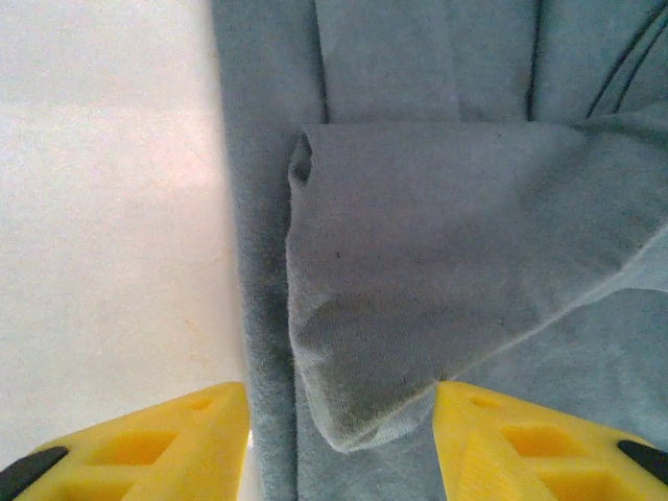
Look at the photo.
Taking depth into account, the point at column 118, row 113 and the point at column 387, row 481 are 143 mm apart.
In the depth comparison of the point at column 204, row 103 and the point at column 387, row 481, the closer one is the point at column 204, row 103.
Of the two, the point at column 370, row 462 and the point at column 580, row 282, the farther is the point at column 370, row 462.
